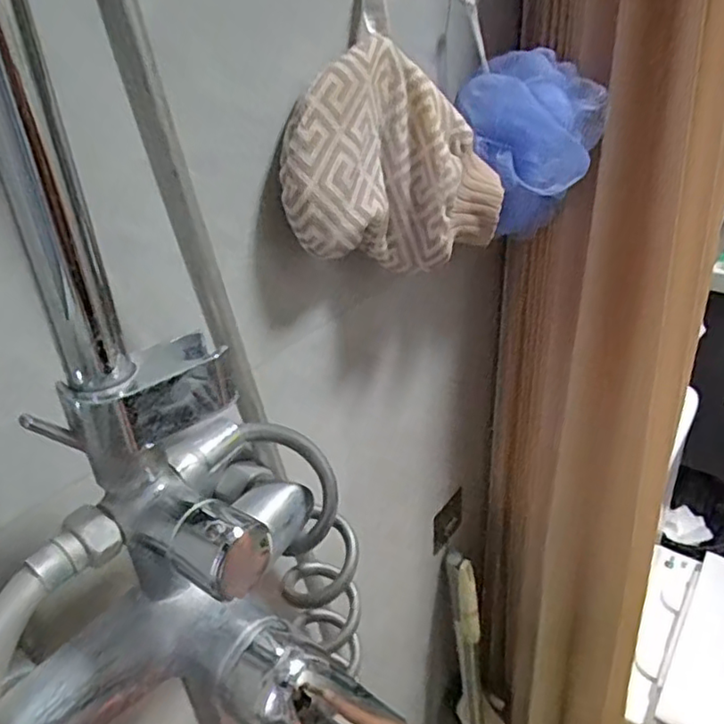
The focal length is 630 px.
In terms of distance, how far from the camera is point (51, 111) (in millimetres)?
189

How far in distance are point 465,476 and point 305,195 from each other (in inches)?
23.34

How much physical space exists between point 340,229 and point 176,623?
223 millimetres

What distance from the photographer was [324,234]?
0.357 metres

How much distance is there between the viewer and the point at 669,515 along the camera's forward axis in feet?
4.795

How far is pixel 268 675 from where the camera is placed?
0.259m

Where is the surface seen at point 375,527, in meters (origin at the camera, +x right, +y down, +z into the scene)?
(0.015, 0.174, 0.657)

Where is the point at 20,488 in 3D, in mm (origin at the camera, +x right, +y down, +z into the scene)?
(-155, 57, 285)

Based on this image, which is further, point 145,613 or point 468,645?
point 468,645

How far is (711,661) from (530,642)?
279 mm

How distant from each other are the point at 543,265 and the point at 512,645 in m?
0.601

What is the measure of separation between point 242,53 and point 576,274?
43.9cm

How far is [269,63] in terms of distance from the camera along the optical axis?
0.341 m

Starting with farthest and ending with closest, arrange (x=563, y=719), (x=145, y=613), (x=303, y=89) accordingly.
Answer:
1. (x=563, y=719)
2. (x=303, y=89)
3. (x=145, y=613)

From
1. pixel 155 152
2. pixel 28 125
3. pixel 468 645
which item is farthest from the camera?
pixel 468 645

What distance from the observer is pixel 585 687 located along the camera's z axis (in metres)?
0.915

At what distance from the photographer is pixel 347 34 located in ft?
1.204

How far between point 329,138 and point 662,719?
924 mm

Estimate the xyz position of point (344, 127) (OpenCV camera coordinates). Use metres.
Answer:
(-0.010, -0.131, 0.351)

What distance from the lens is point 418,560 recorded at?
717mm

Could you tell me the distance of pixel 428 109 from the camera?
0.383 meters

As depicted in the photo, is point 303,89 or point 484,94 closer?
point 303,89

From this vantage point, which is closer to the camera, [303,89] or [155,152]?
[155,152]
